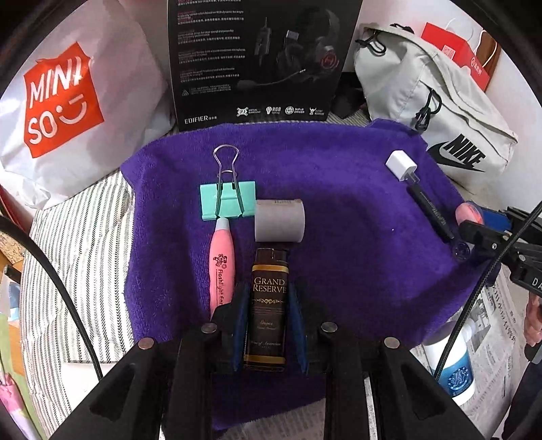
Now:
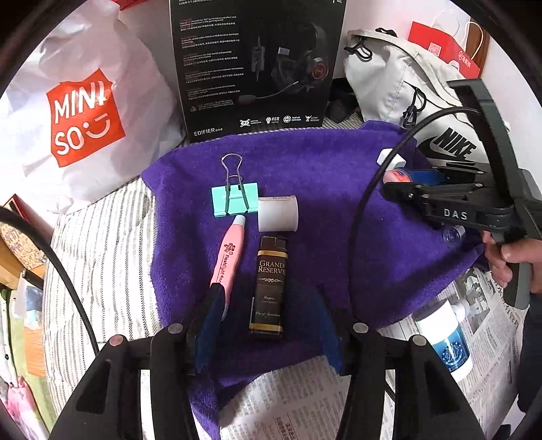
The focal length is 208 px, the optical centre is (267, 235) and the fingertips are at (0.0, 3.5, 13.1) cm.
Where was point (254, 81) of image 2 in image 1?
[256, 66]
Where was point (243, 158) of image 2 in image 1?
[239, 151]
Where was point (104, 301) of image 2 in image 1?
[78, 314]
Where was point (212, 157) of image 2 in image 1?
[203, 148]
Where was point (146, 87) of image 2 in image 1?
[132, 67]
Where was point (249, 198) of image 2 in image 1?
[244, 199]
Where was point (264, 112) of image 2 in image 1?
[264, 101]
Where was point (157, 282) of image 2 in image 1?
[133, 295]
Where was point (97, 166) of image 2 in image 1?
[72, 156]
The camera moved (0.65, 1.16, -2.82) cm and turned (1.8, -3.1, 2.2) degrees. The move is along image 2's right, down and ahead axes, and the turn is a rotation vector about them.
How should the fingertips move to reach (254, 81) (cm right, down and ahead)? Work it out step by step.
Match in image 1: (256, 66)
Lens distortion: too large to triangulate
Estimated depth ≈ 20.9 cm
Right of the camera ≈ -1.7 cm
Down from the camera ≈ -19.3 cm
From the fingertips = (right, down, depth) − fingertips = (-1.7, -19.3, 20.9) − (0.0, 3.5, 13.1) = (-1.7, -22.8, 7.8) cm
Would the fingertips close on that exact spot? no
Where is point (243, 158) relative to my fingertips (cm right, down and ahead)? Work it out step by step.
Match in image 1: (239, 151)
Lens distortion: small
With the camera's turn undone = (239, 151) rotated by (-1.8, 3.1, -2.2) degrees = (248, 160)
Disparity in x = 248 − 243 = 5 px, too small to triangulate
Estimated depth ≈ 21.2 cm
Right of the camera ≈ -2.6 cm
Down from the camera ≈ -8.3 cm
From the fingertips = (right, down, depth) − fingertips = (-2.6, -8.3, 21.2) − (0.0, 3.5, 13.1) = (-2.6, -11.8, 8.1) cm
Would the fingertips close on that exact spot? no
